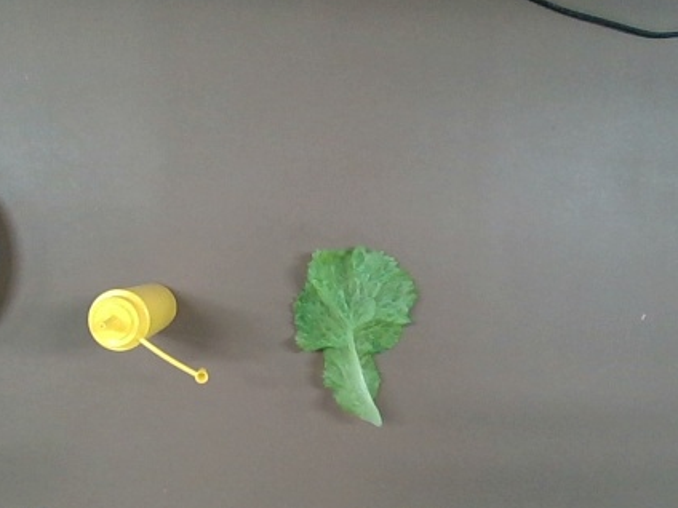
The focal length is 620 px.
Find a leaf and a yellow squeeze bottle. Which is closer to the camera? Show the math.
Leaf: at (352, 309), depth ≈ 59.4 cm
Yellow squeeze bottle: at (123, 317), depth ≈ 46.5 cm
Depths: 46.5 < 59.4
Closer to the camera: yellow squeeze bottle
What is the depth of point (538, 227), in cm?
60.8
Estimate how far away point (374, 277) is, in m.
0.602
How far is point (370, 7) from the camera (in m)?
0.589
